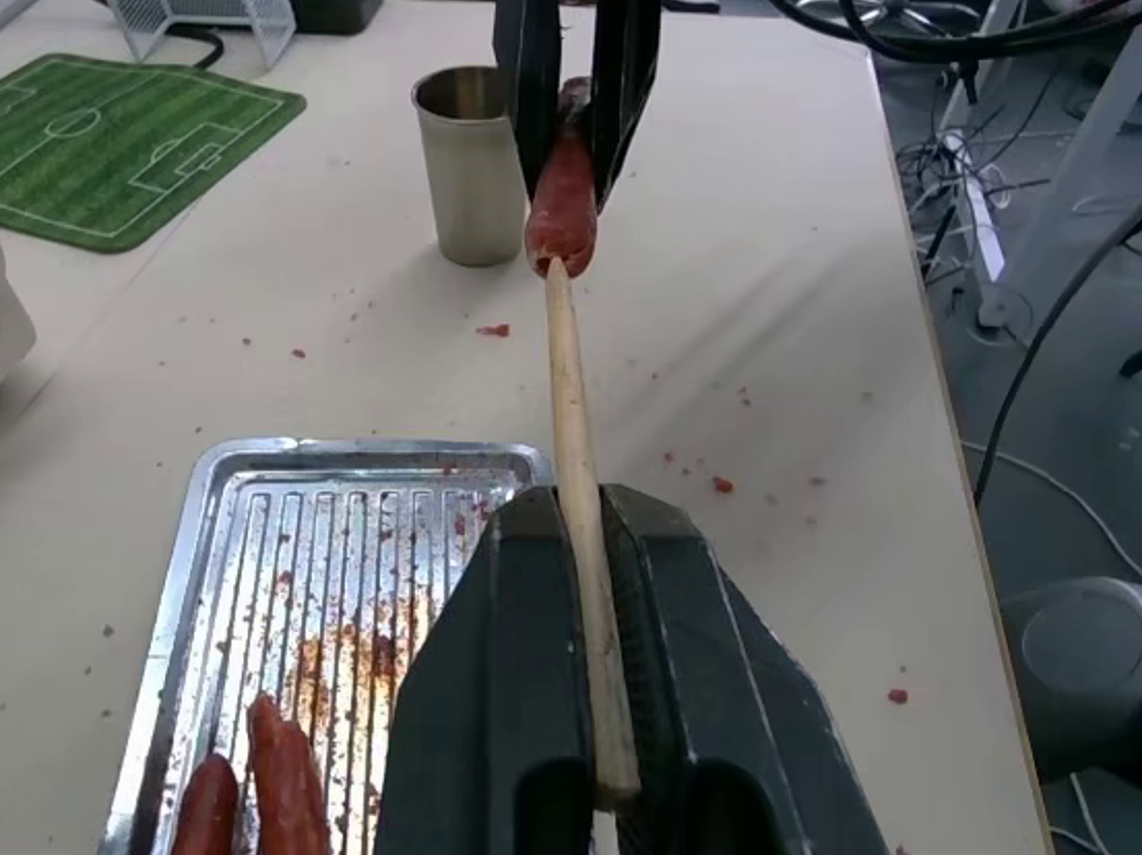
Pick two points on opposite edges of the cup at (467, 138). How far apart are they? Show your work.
Actual size ≈ 9.5 cm
Opposite edges: (454, 69), (491, 266)
Size in the image = √((491 - 454)² + (266 - 69)²) = 200 px
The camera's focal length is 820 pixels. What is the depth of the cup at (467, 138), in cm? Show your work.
Depth = focal length × actual size / size in the image = 820 × 9.5 / 200 = 39.0 cm
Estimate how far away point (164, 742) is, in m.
0.24
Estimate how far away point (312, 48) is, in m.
0.62
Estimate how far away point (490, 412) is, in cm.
34.4
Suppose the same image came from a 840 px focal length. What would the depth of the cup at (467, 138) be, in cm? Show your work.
Depth = focal length × actual size / size in the image = 840 × 9.5 / 200 = 39.9 cm
